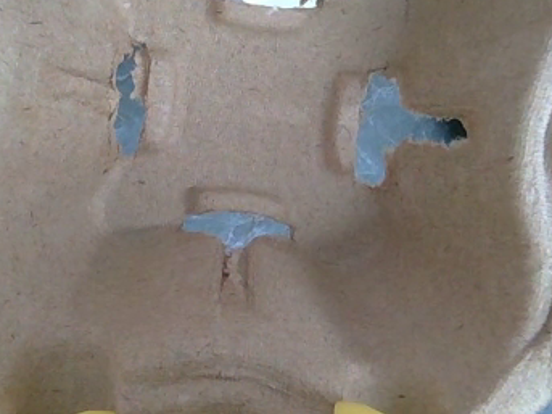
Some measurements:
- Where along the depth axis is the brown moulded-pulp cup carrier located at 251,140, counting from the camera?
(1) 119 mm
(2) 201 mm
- 1
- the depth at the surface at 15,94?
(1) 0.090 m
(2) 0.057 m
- 1
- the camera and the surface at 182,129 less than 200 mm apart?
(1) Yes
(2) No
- 1
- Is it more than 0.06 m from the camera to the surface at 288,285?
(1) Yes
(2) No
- 1
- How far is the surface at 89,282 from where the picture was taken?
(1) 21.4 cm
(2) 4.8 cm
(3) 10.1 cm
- 3
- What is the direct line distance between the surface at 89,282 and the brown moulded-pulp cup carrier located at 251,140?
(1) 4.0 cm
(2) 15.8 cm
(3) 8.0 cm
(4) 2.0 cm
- 1
